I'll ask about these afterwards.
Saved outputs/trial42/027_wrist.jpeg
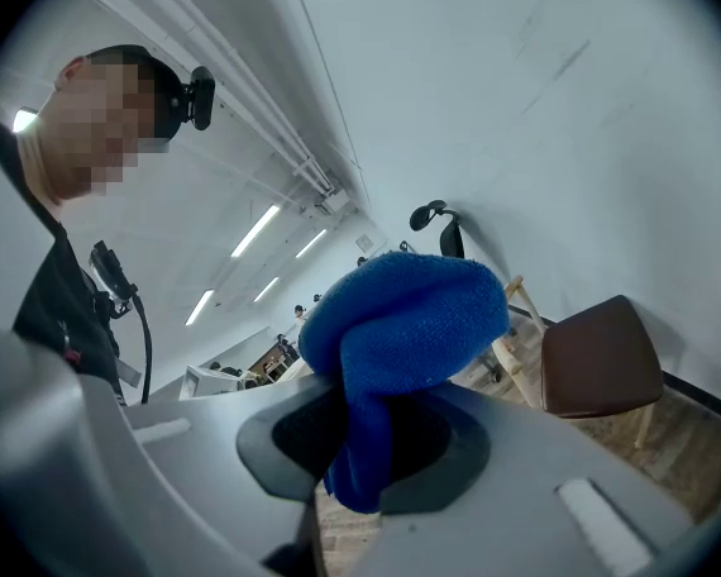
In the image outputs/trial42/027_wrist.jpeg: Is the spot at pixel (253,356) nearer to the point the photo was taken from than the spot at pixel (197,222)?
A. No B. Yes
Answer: A.
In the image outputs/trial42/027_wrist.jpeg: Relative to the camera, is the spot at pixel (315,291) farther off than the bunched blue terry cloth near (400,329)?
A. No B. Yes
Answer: B.
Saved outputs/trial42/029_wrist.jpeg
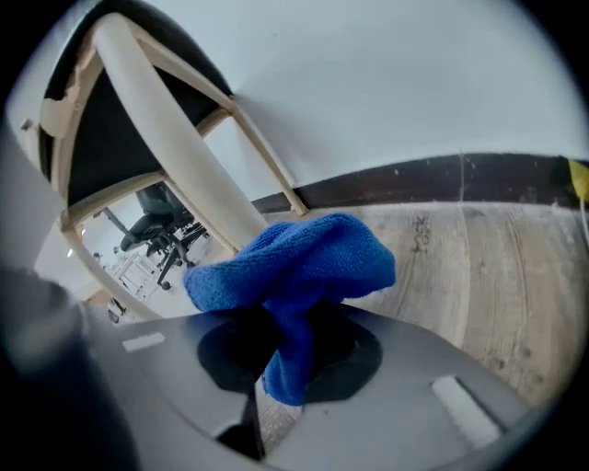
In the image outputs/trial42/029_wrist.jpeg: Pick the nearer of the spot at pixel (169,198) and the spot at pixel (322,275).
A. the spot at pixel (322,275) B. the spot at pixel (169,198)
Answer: A.
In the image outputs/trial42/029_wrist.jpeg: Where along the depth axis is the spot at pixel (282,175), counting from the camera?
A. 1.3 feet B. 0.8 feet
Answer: A.
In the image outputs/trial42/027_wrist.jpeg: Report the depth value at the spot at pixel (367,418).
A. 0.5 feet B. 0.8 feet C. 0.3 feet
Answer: C.
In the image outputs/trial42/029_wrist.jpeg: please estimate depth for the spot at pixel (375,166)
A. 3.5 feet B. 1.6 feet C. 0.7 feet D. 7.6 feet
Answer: C.
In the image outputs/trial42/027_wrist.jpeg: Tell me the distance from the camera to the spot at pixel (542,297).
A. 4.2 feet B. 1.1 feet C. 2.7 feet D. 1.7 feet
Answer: C.
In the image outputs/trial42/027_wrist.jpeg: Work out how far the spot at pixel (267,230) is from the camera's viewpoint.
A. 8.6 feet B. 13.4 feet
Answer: B.
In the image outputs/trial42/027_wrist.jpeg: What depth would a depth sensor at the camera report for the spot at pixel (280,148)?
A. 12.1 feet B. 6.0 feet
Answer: B.
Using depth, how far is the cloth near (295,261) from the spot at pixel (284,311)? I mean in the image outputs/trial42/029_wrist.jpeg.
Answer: 0.1 feet.
